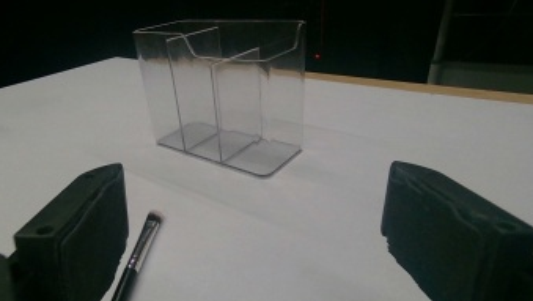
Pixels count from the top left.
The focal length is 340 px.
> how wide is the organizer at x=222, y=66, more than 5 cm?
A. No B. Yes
B
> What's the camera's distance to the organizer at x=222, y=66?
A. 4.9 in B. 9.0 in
B
